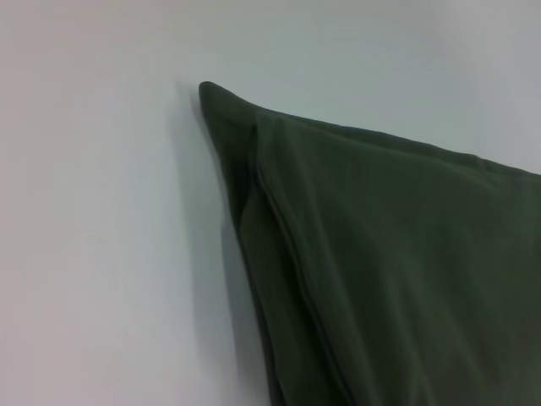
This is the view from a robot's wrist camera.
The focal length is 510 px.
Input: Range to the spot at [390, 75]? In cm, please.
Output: 42.2 cm.
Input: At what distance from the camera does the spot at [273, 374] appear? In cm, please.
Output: 20.9 cm.
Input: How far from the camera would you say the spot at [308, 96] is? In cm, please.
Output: 34.0 cm.
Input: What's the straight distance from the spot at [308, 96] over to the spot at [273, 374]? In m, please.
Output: 0.194 m.
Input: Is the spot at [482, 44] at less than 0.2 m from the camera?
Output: No.
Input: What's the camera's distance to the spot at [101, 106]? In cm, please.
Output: 24.2 cm.
